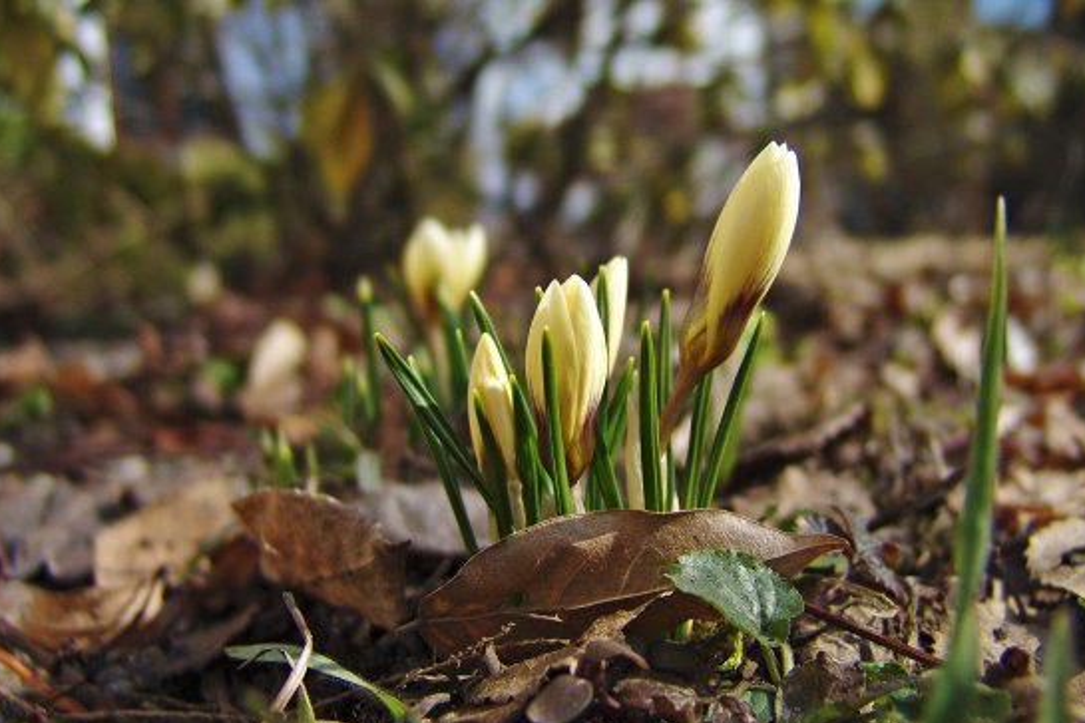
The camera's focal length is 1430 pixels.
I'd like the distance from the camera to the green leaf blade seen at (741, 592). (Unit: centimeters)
It's about 20.7 cm away.
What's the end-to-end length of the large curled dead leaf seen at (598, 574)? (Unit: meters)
About 0.065 m.
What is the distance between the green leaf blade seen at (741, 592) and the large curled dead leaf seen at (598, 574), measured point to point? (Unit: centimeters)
Somewhere around 2.2 cm.
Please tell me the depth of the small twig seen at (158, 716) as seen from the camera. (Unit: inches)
I'd say 9.3 in.
